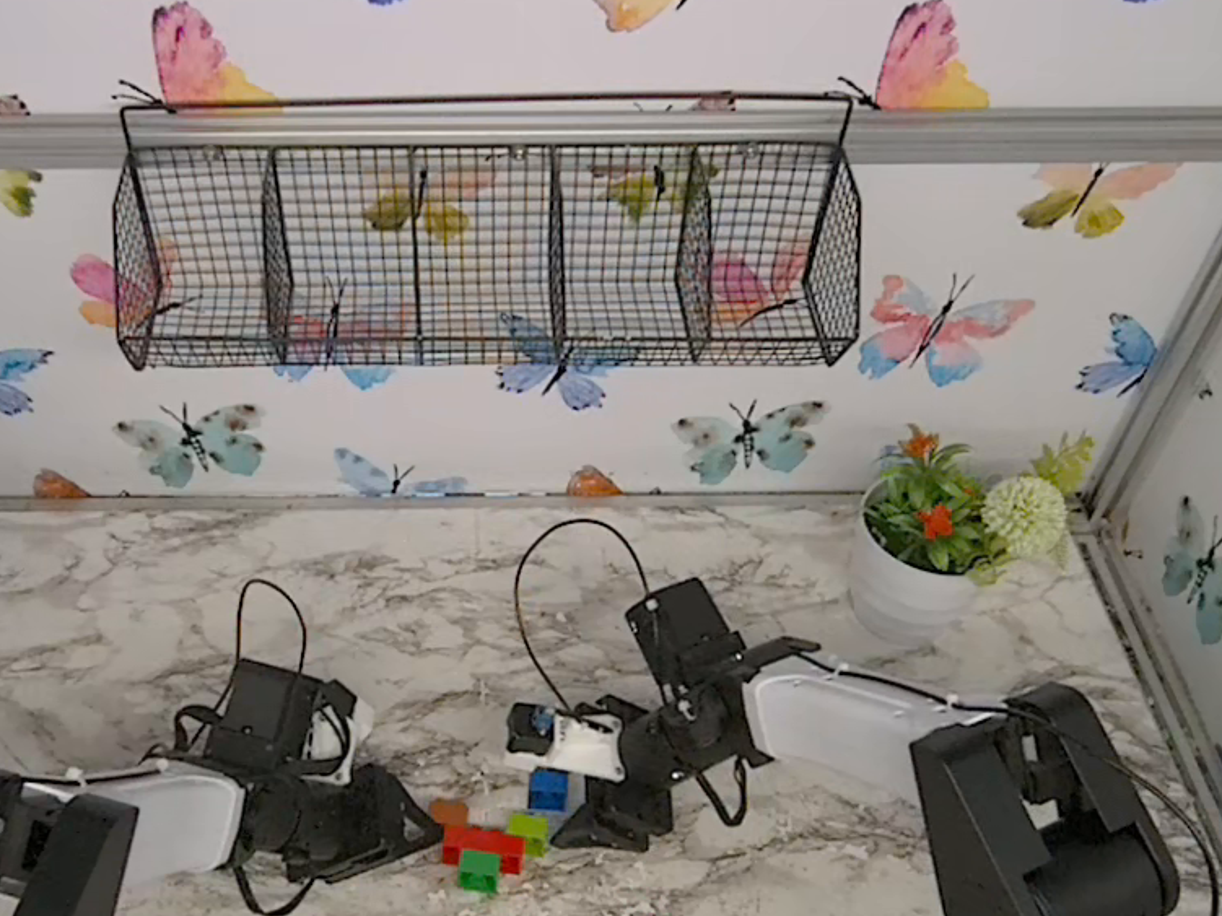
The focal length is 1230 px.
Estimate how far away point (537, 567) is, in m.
1.19
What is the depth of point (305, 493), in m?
1.28
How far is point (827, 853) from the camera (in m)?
0.99
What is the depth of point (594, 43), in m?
0.91
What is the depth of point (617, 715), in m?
0.95
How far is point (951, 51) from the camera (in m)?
0.93
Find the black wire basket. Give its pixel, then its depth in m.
(301, 231), 1.002 m
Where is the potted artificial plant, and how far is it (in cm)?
(934, 526), 100.3 cm
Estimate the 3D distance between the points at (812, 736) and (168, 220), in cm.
64.6
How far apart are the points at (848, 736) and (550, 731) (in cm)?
25.6
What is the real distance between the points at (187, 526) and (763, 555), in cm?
56.9
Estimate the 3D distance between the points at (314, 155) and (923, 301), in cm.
55.5
